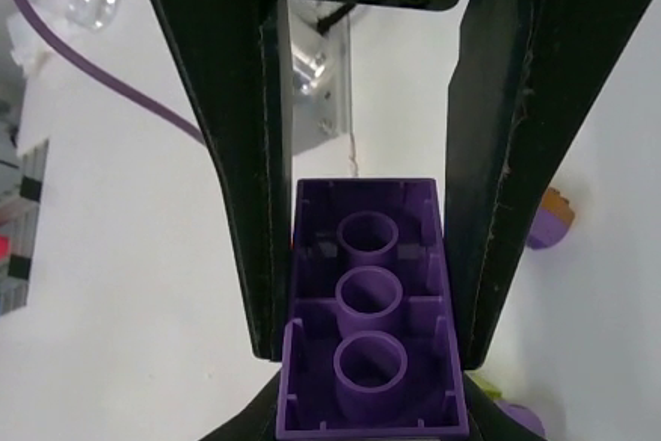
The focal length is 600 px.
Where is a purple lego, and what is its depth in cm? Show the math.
Pixel: (370, 363)
Opposite edges: (291, 313), (451, 308)
Span in the image = √((451 − 291)² + (313 − 308)²) = 160 px
Physical span ≈ 3.1 cm
Distance from the camera = focal length × physical span ÷ span in the image = 600 × 3.1 ÷ 160 = 11.6 cm
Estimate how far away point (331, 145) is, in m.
0.479
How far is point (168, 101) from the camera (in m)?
0.640
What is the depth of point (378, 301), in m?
0.123
